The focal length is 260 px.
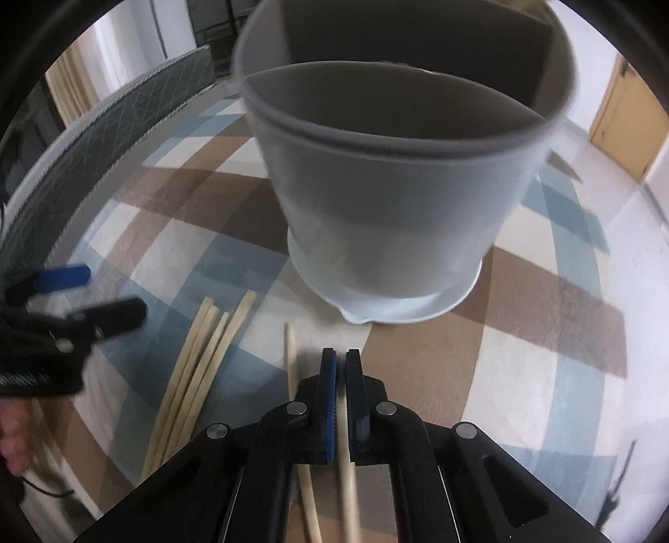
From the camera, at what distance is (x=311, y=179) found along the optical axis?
0.202ft

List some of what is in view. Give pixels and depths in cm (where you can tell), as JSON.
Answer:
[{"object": "grey utensil holder", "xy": [397, 200], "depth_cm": 5.7}, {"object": "wooden door", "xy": [627, 121]}]

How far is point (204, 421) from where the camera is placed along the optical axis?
11.3 cm

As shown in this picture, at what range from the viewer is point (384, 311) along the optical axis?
121 mm

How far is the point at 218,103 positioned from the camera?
0.311 meters

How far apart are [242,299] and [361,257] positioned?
0.091m

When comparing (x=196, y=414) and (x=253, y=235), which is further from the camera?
(x=253, y=235)

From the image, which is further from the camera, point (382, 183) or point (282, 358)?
point (282, 358)

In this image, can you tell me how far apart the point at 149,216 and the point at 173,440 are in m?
0.197

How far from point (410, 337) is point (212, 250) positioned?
0.142 metres

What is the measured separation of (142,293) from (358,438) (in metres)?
0.179

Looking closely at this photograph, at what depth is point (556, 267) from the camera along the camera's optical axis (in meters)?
0.150

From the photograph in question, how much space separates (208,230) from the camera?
0.567 ft

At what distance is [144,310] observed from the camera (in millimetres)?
113

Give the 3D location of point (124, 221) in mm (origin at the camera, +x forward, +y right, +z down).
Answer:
(190, -225, -72)

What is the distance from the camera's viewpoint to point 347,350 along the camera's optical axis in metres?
0.130

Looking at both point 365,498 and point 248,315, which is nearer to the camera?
point 365,498

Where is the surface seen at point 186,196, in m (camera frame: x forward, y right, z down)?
(0.195, -0.143, -0.087)
